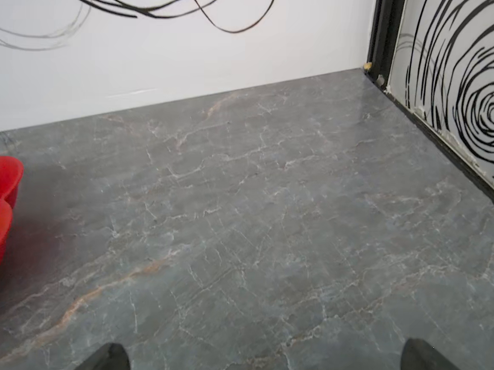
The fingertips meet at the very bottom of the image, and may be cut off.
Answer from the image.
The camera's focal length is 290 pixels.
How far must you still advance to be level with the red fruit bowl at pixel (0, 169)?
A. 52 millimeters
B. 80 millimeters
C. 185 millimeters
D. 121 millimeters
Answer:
C
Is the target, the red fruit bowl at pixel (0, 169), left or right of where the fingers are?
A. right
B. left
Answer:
B
